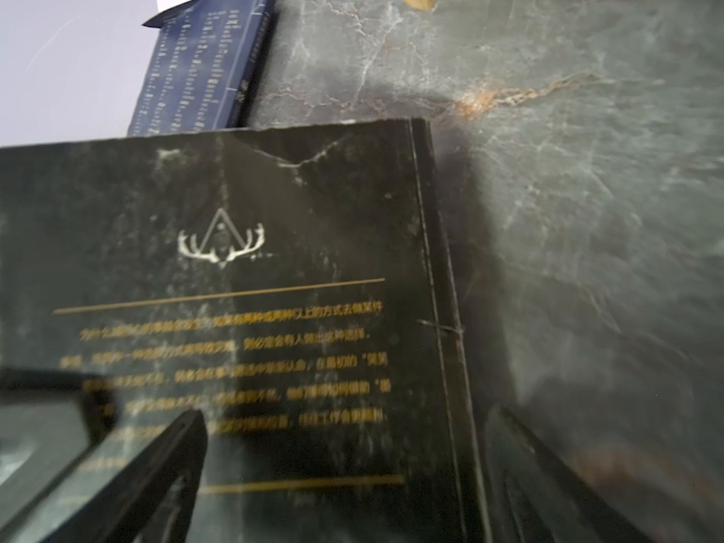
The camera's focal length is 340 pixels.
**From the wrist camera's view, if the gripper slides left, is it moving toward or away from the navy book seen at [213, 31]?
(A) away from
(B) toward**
(B)

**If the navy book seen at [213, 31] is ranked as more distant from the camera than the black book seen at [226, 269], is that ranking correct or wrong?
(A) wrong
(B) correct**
(B)

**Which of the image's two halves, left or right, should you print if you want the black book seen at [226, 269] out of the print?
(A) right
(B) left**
(A)

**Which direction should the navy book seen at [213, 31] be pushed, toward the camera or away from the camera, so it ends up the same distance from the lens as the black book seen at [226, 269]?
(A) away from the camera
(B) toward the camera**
(B)

